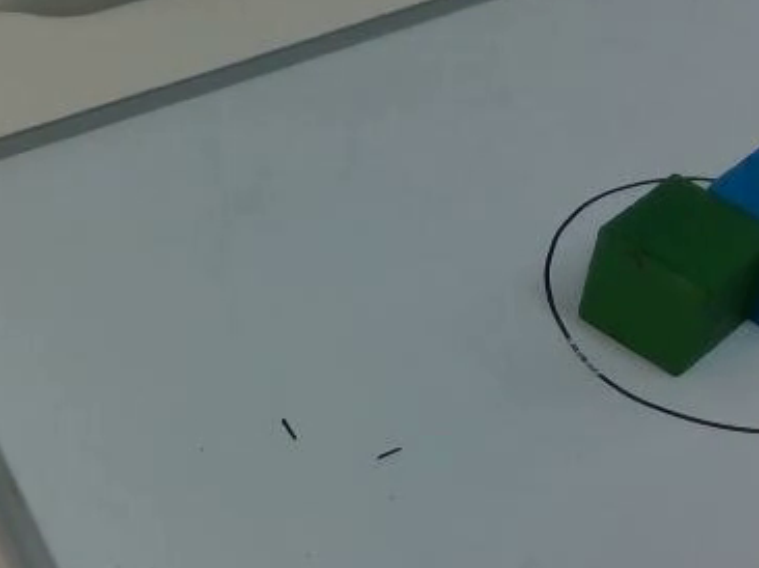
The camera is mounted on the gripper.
- If you scatter-plot the objects' pixel coordinates on matplotlib's default y-up axes without inverting them, which of the black hand-drawn circle or the green cube located at <679, 262> is plotted lower?
- The green cube
- If y coordinates were measured upward from the bottom edge of the photo, which of the black hand-drawn circle or the green cube located at <679, 262> would have the smaller y?
- The black hand-drawn circle
- If someone looks at a mirrored copy of this photo, which side, left or right, should they search for the whiteboard located at <171, 282>?
- Right
- Panning which way, right or left, would be sensible if you want the black hand-drawn circle centred in the shot?
- Right
